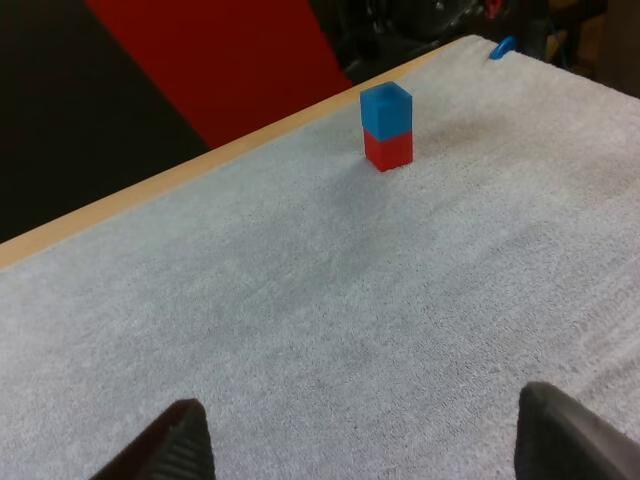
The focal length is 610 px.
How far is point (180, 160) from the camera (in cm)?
100.7
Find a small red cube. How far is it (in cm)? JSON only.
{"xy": [388, 150], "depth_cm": 61.5}
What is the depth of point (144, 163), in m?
0.97
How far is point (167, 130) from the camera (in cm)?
96.6
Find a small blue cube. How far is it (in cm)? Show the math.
Location: (386, 109)
Endpoints: (386, 83), (386, 140)
Span in pixels = 140 − 83 = 57 px
Actual span ≈ 5.5 cm
Depth = focal length × actual span ÷ span in pixels = 610 × 5.5 ÷ 57 = 58.9 cm
